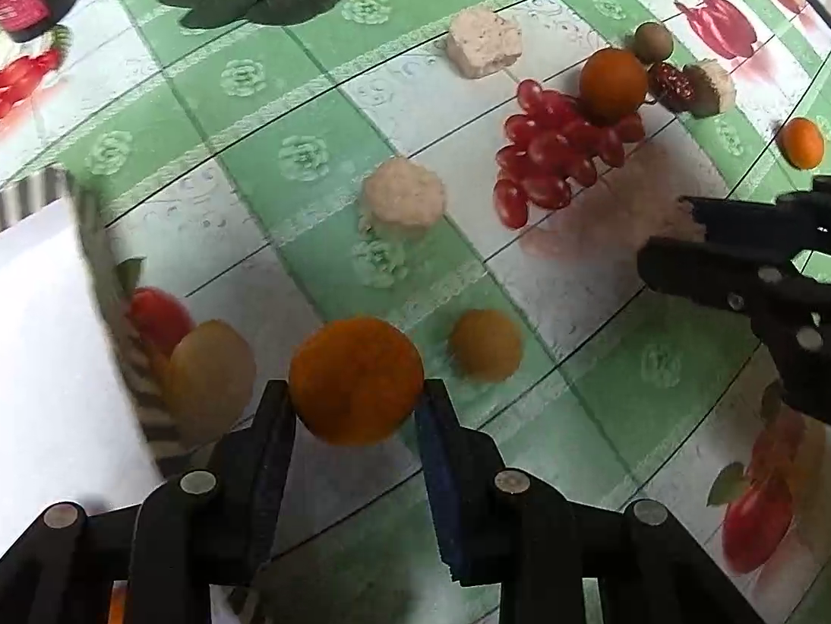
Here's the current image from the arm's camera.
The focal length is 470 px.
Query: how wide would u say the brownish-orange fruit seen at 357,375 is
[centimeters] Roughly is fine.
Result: 3 cm
